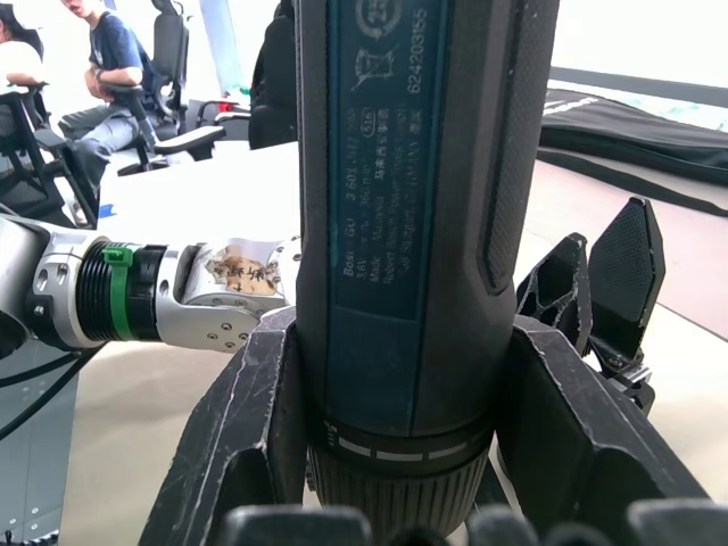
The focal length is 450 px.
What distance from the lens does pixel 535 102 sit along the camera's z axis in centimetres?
6.1

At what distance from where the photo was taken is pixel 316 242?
6.7 centimetres

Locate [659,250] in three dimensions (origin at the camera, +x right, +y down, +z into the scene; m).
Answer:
(0.105, -0.005, 0.161)

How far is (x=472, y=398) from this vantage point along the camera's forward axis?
73 mm

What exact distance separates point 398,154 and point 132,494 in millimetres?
244

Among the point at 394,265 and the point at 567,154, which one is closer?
the point at 394,265

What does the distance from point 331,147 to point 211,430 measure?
0.137ft

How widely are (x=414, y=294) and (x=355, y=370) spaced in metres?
0.017

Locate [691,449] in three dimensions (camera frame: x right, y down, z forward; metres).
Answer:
(0.162, 0.093, 0.222)

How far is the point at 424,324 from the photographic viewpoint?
6.5cm

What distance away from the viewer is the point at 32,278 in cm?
23.2

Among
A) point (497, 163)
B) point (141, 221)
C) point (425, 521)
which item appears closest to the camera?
point (497, 163)

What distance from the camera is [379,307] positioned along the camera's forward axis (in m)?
0.066

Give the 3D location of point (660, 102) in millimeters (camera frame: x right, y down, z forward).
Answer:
(537, -293, 819)

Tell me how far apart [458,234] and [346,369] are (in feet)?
0.091

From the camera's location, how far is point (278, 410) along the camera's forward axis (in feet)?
0.207

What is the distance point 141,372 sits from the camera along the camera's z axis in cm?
30.0

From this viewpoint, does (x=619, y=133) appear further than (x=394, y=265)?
Yes

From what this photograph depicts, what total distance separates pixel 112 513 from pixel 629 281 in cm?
25.5

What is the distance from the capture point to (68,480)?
0.762 feet

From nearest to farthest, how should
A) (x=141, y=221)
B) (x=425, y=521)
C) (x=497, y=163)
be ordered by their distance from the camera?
1. (x=497, y=163)
2. (x=425, y=521)
3. (x=141, y=221)
